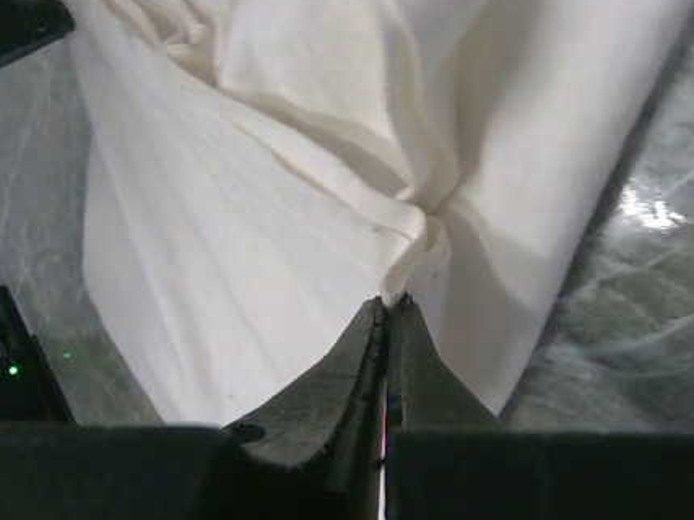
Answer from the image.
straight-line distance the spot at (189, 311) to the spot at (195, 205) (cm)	5
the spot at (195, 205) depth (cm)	26
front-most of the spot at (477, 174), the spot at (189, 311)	spot at (477, 174)
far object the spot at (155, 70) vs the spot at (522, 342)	spot at (155, 70)
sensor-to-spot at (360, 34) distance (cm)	17
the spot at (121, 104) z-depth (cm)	29
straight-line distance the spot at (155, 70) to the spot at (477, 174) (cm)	15
